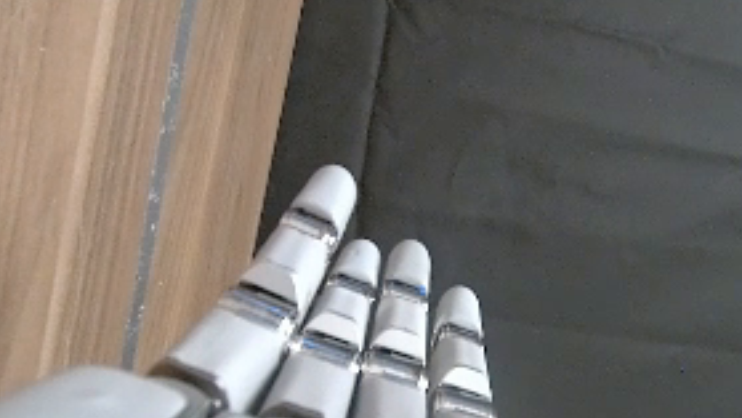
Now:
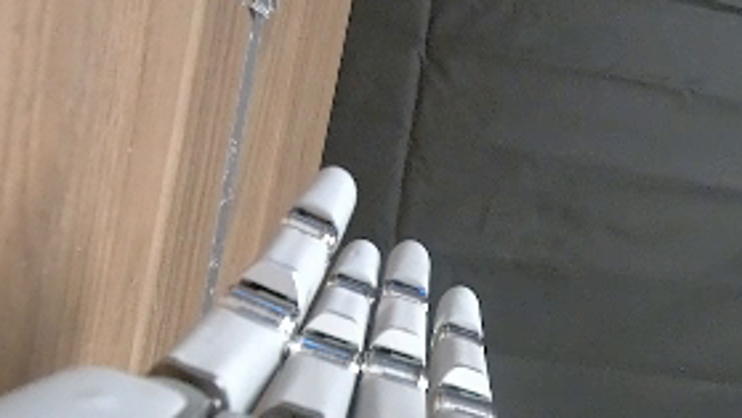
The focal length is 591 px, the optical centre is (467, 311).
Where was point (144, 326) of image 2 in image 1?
[69, 253]
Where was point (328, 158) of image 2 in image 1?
[291, 107]
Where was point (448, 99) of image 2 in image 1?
[416, 47]
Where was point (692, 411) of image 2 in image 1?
[658, 374]
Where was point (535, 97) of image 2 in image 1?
[507, 48]
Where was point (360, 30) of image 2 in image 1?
out of view
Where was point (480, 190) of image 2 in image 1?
[448, 143]
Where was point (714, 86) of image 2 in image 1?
[689, 43]
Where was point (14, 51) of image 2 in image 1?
out of view
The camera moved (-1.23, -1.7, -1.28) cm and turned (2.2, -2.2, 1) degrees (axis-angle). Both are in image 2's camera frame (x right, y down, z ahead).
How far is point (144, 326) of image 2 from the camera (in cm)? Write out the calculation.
In image 1: (69, 253)
Lens distortion: small
Without the rotation = (69, 253) rotated by (-2.2, 2.2, -1) degrees = (101, 284)
Shift in x = 101 - 144 = -43 px
Pixels from centre = 101 - 467 = -366 px
Depth = (focal length * move right - pixels from centre * move ahead) / shift = (591 * (-1.23) - (-366) * (-1.28)) / (-43) = (-726.93 - 468.48) / (-43) = -1195.41 / (-43) = 27.8 cm
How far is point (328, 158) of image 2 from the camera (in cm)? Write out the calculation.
In image 1: (291, 107)
Lens distortion: small, but non-square pixels can throw off triangulation
Depth: about 61.5 cm
